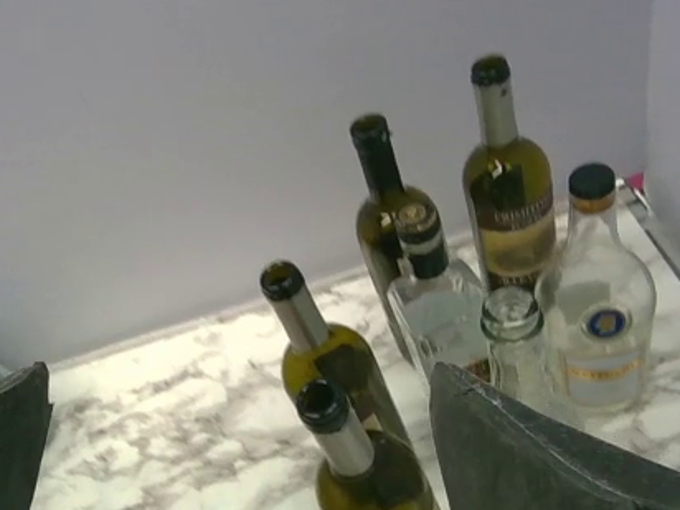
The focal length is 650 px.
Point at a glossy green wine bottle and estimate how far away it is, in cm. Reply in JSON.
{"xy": [325, 349], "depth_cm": 47.3}
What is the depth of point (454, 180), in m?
0.736
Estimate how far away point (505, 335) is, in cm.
33.6
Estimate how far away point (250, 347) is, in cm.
79.4
